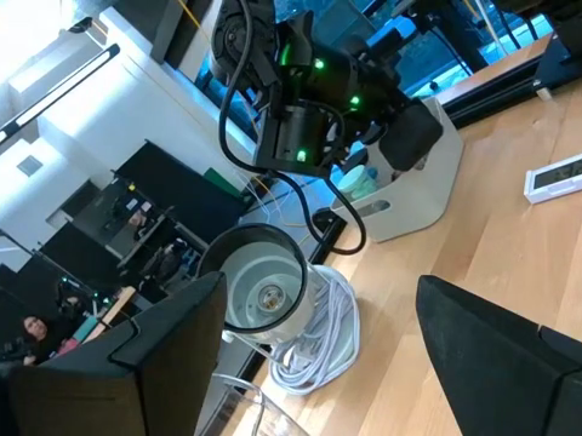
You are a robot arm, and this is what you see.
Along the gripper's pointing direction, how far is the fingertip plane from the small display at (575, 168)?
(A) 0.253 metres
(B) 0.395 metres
(A)
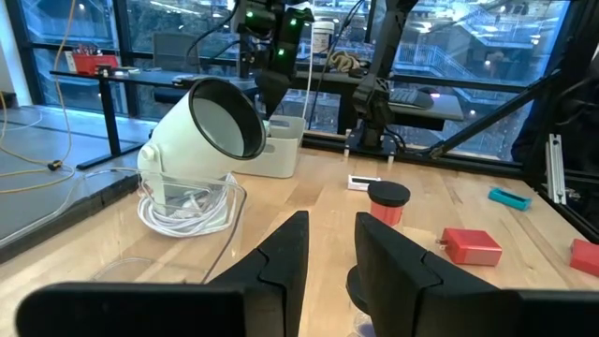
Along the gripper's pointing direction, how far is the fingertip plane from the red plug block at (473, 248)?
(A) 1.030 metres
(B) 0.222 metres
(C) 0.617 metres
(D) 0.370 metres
(B)
